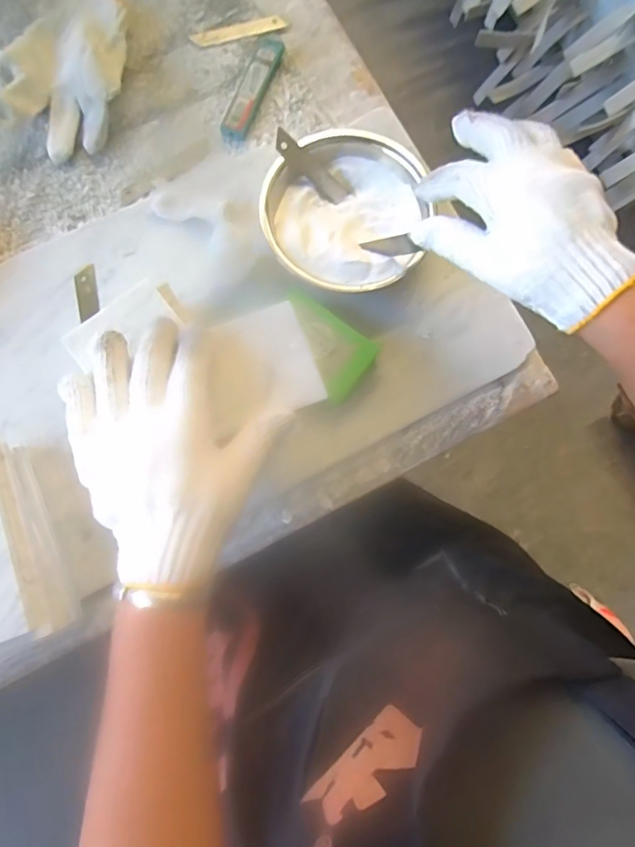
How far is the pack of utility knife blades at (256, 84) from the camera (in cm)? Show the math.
Edges: (276, 37), (227, 143)
Actual size ≈ 11.7 cm
Size in pixels = √((276 - 227)² + (143 - 37)²) = 117 px
Focal length ≈ 490 px
Distance from the camera = focal length · actual size / size in pixels = 490 · 11.7 / 117 = 49.0 cm
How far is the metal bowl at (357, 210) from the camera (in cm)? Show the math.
Edges: (259, 210), (435, 210)
Actual size ≈ 16.1 cm
Size in pixels = 435 - 259 = 176 px
Distance from the camera = focal length · actual size / size in pixels = 490 · 16.1 / 176 = 44.8 cm
